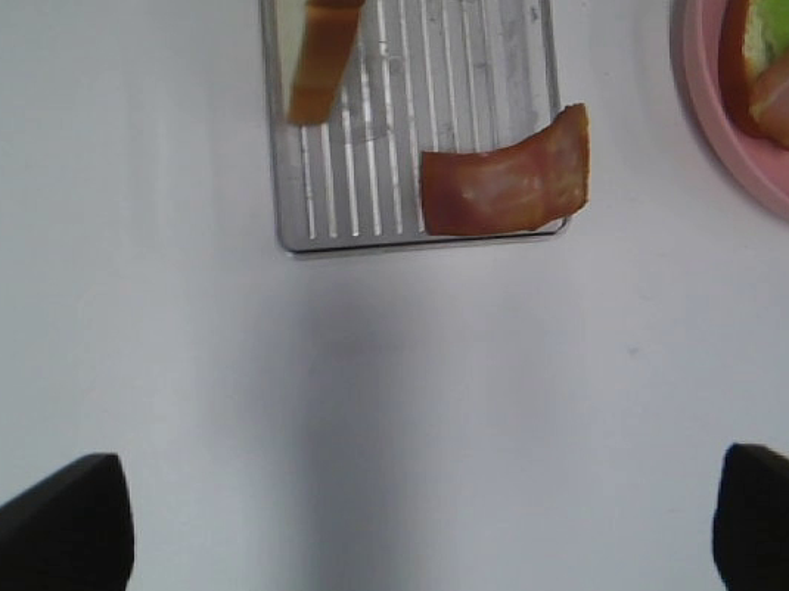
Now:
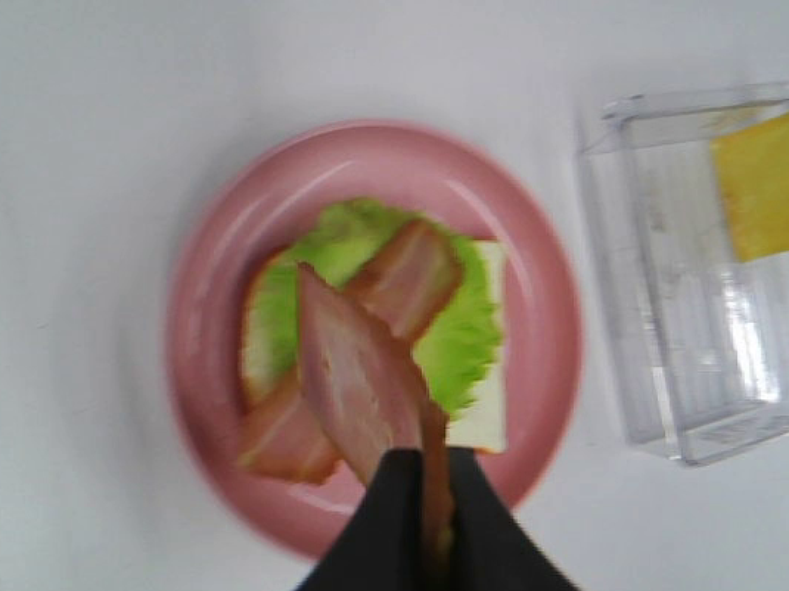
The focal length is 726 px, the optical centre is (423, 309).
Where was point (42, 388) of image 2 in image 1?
[580, 52]
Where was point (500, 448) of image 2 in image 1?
out of view
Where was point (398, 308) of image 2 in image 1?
out of view
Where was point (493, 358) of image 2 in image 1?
out of view
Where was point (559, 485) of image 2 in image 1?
out of view
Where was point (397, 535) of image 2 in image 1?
on the gripper
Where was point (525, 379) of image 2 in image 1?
out of view
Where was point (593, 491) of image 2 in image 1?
out of view
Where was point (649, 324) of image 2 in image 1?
out of view
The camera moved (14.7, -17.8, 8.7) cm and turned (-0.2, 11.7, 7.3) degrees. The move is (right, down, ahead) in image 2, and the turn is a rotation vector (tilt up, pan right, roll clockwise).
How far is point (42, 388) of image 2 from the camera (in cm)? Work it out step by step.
Match in image 1: (580, 52)
Lens distortion: small
Corrected for the turn = (580, 52) rotated by (0.2, -11.7, -7.3) degrees = (397, 46)
Parallax in x = 397 - 42 = 355 px
Pixels from centre = 397 - 423 = -26 px
Depth = (focal length × move right - pixels from centre × move ahead) / parallax = (726 × 14.7 - (-26) × 8.7) / 355 = (10672.2 - (-226.2)) / 355 = 10898.4 / 355 = 30.7 cm
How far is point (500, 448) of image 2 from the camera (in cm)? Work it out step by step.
Match in image 1: out of view, so can't triangulate
Estimated depth ≈ 36.3 cm
